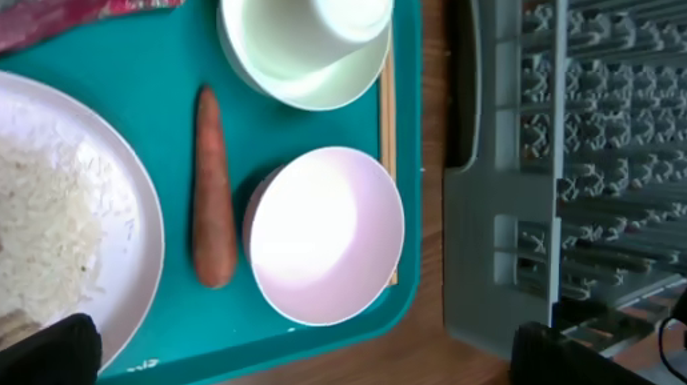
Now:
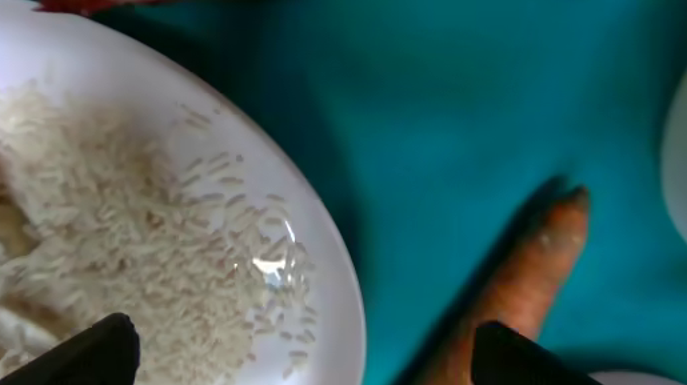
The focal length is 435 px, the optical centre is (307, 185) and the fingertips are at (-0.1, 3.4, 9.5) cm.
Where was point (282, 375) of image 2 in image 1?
[127, 239]
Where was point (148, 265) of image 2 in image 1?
[26, 189]
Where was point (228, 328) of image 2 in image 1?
[85, 218]
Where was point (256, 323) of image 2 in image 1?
[99, 211]
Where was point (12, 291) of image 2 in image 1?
out of view
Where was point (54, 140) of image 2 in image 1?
out of view
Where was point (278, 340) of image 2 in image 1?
[114, 217]
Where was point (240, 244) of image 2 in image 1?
[72, 166]
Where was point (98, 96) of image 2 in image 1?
out of view
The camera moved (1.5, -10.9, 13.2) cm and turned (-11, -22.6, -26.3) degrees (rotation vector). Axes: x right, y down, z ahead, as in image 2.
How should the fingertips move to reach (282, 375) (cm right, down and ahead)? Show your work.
In image 1: (127, 239)
Lens distortion: small
Without the rotation = (127, 239) rotated by (11, 22.6, 26.3) degrees = (316, 114)
Parallax in y = 114 − 375 = -261 px
Pixels from centre = 114 − 185 = -71 px
Depth = (focal length × move down − pixels from centre × move ahead) / parallax = (435 × (-10.9) − (-71) × 13.2) / (-261) = (-4741.5 − (-937.2)) / (-261) = -3804.3 / (-261) = 14.6 cm
Right of the camera = (x − centre x) × depth / focal length = (282 − 307) × 14.6 / 435 = -0.8 cm
Down from the camera = (y − centre y) × depth / focal length = (375 − 185) × 14.6 / 435 = 6.4 cm
Offset = (right, down, depth) − fingertips = (-0.8, 6.4, 14.6) − (-0.1, 3.4, 9.5) = (-0.7, 3.0, 5.1) cm
If I closed now, would that point be between the fingertips? no
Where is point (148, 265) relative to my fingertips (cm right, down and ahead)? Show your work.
In image 1: (26, 189)
Lens distortion: small
Without the rotation = (26, 189) rotated by (11, 22.6, 26.3) degrees = (259, 36)
Parallax in y = 36 − 265 = -229 px
Pixels from centre = 36 − 185 = -149 px
Depth = (focal length × move down − pixels from centre × move ahead) / parallax = (435 × (-10.9) − (-149) × 13.2) / (-229) = (-4741.5 − (-1966.8)) / (-229) = -2774.7 / (-229) = 12.1 cm
Right of the camera = (x − centre x) × depth / focal length = (148 − 307) × 12.1 / 435 = -4.4 cm
Down from the camera = (y − centre y) × depth / focal length = (265 − 185) × 12.1 / 435 = 2.2 cm
Offset = (right, down, depth) − fingertips = (-4.4, 2.2, 12.1) − (-0.1, 3.4, 9.5) = (-4.3, -1.2, 2.6) cm
If I closed now, would that point be between the fingertips? no
